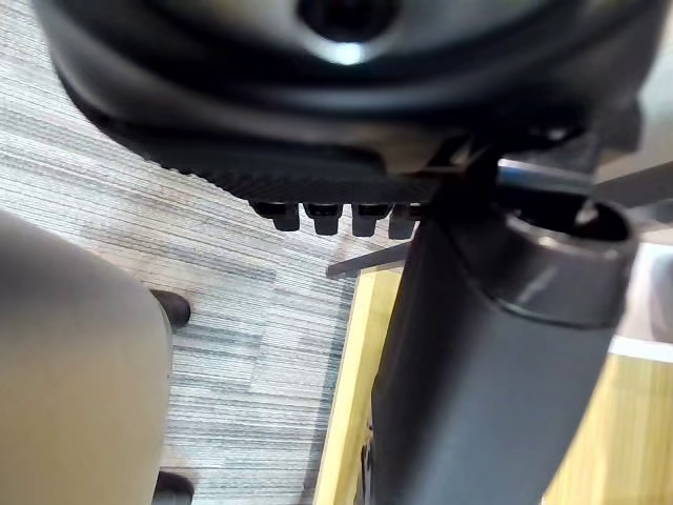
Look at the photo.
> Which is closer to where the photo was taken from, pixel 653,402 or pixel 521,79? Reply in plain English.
Pixel 521,79 is closer to the camera.
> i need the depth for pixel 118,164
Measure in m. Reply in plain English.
Its depth is about 0.472 meters.
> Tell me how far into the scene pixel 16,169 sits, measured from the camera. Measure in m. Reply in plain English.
That's 0.421 meters.
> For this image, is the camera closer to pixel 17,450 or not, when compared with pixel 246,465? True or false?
true
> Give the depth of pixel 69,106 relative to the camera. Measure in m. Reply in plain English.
It's about 0.448 meters away.
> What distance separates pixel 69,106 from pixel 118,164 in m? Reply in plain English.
About 0.101 meters, straight-line.
